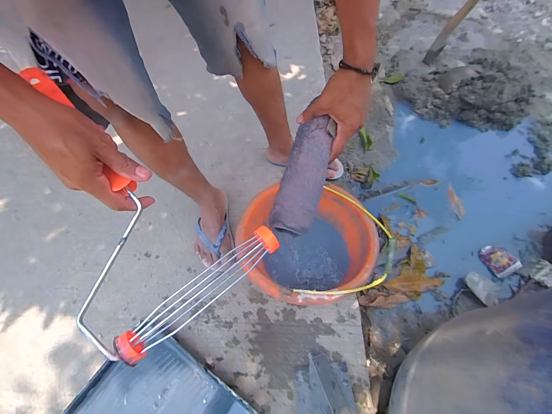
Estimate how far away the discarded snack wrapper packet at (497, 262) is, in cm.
82.0
